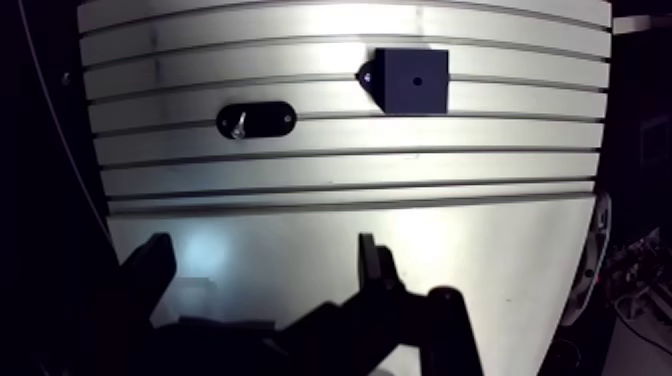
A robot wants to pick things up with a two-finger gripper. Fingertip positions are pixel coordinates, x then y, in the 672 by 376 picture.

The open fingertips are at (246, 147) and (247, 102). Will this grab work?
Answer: Yes

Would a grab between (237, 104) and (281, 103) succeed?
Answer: No

